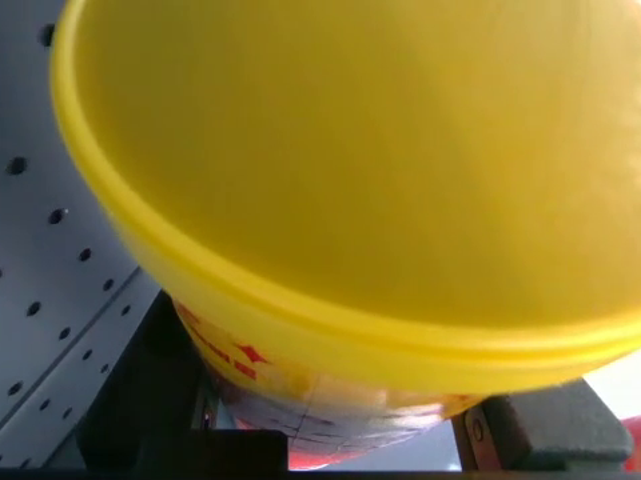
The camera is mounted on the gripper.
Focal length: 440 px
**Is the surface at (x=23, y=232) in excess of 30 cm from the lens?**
no

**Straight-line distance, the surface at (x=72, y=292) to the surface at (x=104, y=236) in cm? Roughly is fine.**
2

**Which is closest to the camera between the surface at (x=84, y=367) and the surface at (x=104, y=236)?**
surface at (x=104, y=236)

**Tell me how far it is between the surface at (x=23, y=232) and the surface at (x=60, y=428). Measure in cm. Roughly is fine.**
11

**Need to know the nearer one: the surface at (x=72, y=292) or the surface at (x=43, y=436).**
surface at (x=72, y=292)

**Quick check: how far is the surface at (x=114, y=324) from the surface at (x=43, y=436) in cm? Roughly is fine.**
5

